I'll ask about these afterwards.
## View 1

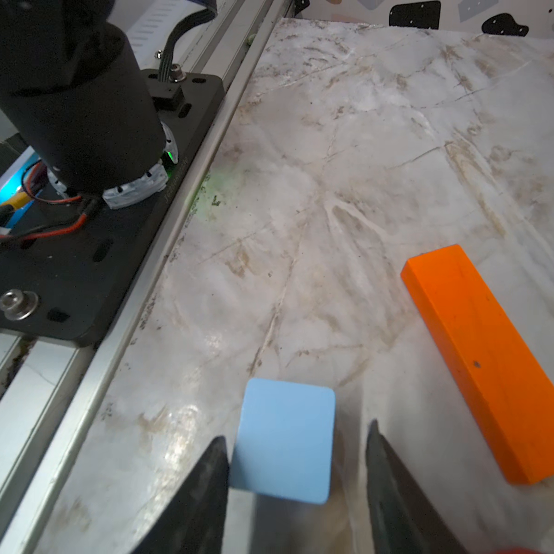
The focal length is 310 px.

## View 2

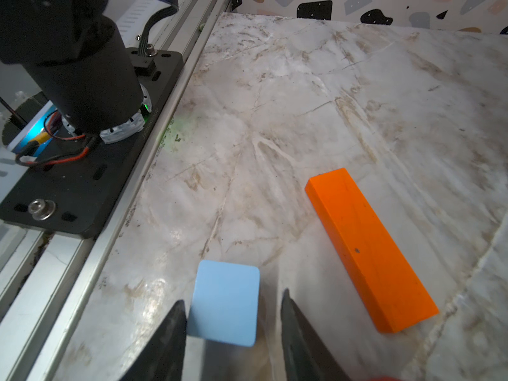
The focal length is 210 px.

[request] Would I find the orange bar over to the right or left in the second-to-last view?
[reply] Right
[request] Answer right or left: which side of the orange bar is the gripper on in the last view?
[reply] Left
